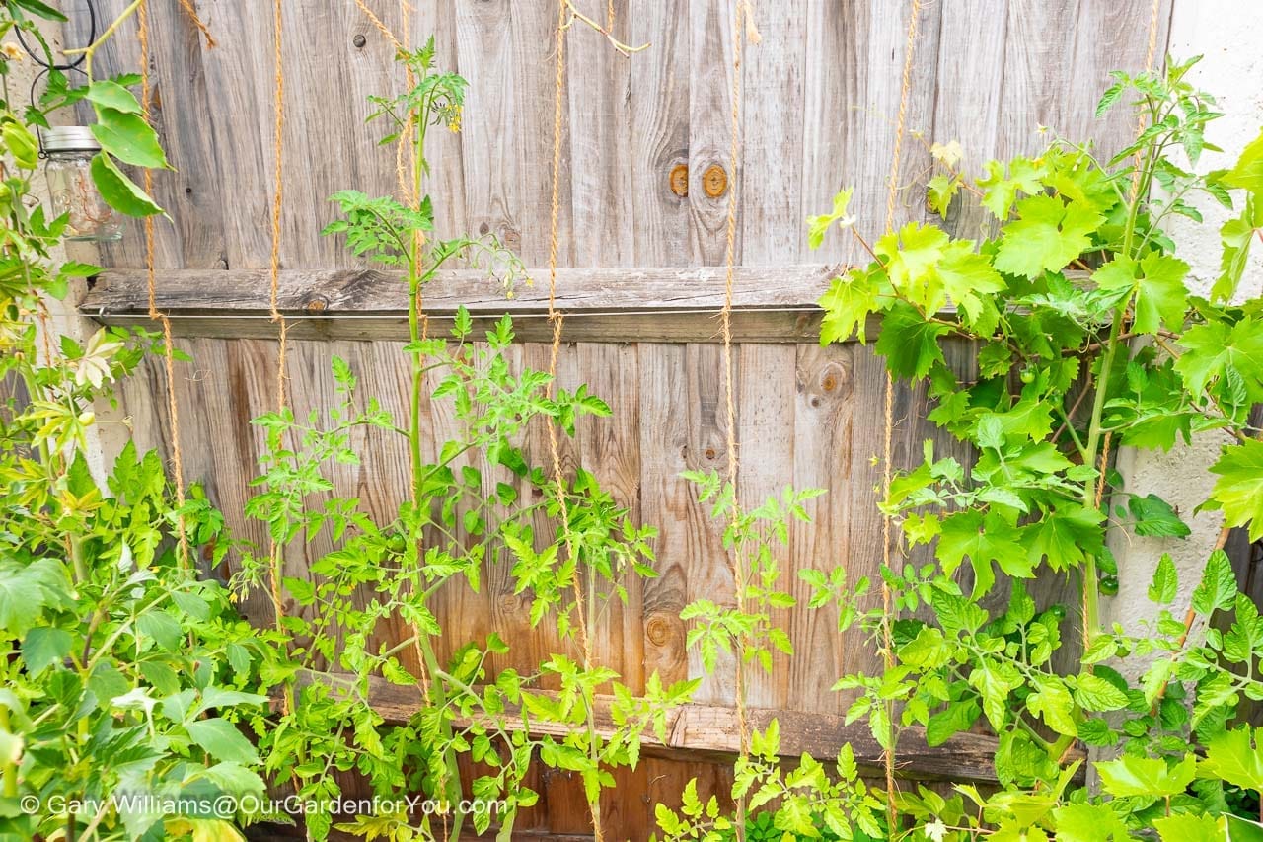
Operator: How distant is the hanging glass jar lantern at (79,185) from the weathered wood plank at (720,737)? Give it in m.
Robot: roughly 1.397m
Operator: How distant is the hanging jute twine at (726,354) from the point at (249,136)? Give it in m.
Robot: roughly 0.877m
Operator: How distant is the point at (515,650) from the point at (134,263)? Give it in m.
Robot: roughly 0.963m
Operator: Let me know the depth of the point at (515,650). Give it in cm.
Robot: Looks like 163.5cm.
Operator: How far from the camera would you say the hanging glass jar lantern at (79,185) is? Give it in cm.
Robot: About 147.8cm from the camera.
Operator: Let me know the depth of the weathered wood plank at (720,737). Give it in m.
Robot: The camera is 1.580m from the weathered wood plank at (720,737).
